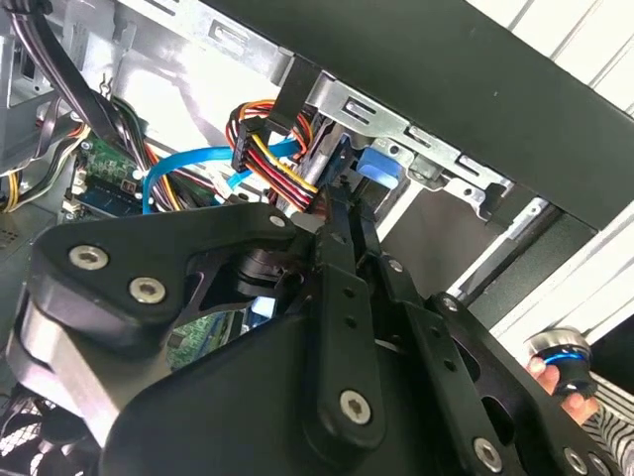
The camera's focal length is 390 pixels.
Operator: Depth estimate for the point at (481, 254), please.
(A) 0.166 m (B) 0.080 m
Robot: (A) 0.166 m
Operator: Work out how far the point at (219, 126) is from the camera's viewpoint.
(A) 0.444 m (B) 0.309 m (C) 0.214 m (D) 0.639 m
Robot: (B) 0.309 m
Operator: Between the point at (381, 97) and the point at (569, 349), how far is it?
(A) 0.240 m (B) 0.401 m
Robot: (B) 0.401 m
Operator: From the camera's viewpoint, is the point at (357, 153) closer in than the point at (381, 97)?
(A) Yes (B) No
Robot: (B) No
